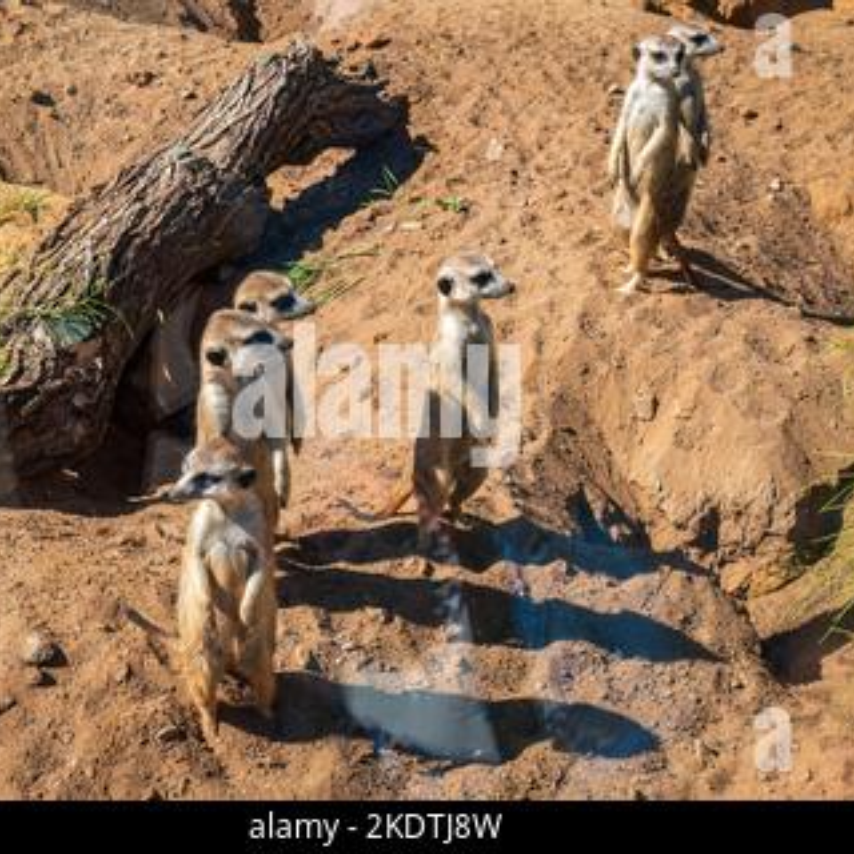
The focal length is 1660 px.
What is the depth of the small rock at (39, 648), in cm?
440.6
